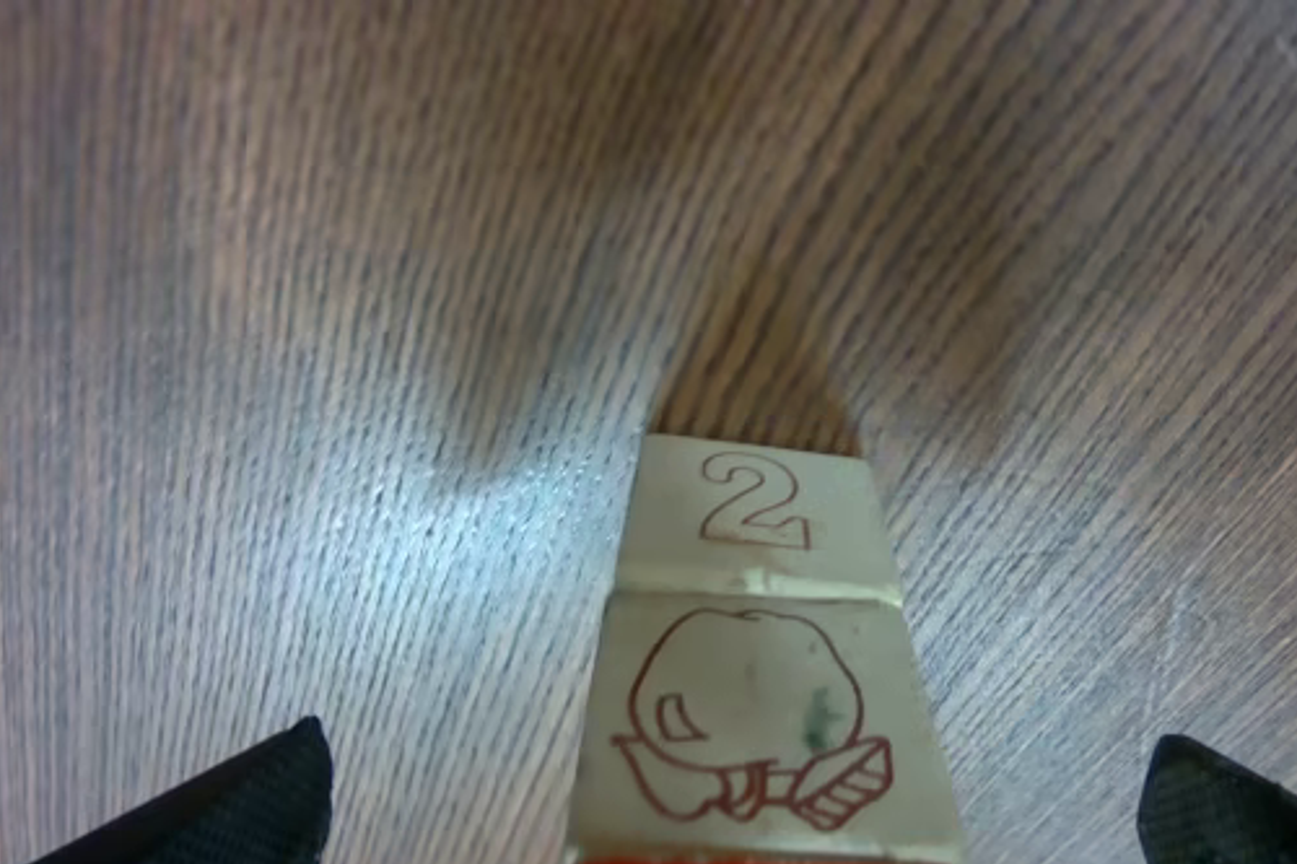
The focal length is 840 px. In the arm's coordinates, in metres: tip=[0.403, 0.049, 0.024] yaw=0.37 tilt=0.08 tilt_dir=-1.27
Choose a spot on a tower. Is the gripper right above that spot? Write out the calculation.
Tower: pixel (750, 678)
Where the gripper would land: (738, 583)
Gap right in the image ~ 0.002 m
Gap up in the image ~ 0.021 m, after correcting for the viewing angle (in raw pixels, the point is below the landing spot)
Image right, in the arm's axes = (cos(yaw), sin(yaw)) = (cos(0.37), sin(0.37)) = (0.932, 0.362)
Image up, in the arm's axes = (-sin(yaw), cos(yaw)) = (-0.362, 0.932)
Move = gap right * image right + gap up * image up = 0.002 * (0.932, 0.362) + 0.021 * (-0.362, 0.932) = (-0.006, 0.020) m
Goal = tip + move = (0.403, 0.049) + (-0.006, 0.020) = (0.397, 0.069) m
Length of the move = sqrt((-0.006)**2 + 0.020**2) = 0.021 m
Lined up (within 0.02 m)? 0.021 >= 0.02, so no
